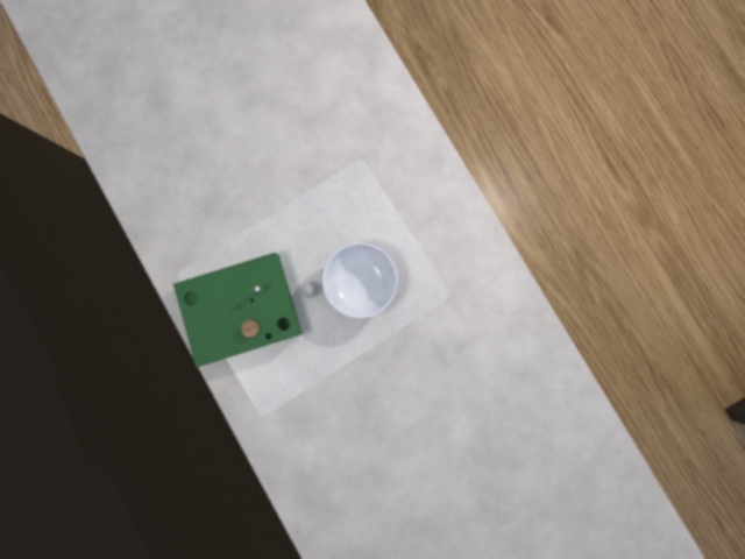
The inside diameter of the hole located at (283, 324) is 2.1 centimeters.
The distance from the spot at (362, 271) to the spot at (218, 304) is 23.5 centimeters.
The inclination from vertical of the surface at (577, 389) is 90 degrees.
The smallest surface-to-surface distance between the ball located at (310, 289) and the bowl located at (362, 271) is 1.8 centimeters.
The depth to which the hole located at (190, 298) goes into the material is 0.8 centimeters.
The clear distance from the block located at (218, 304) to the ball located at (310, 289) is 1.9 centimeters.
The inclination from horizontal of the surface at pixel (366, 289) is 0 degrees.
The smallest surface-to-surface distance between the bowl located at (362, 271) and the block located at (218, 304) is 5.7 centimeters.
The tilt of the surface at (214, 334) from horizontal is 0 degrees.
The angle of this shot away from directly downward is 4 degrees.
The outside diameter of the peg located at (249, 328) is 2.5 centimeters.
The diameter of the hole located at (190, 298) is 2.3 centimeters.
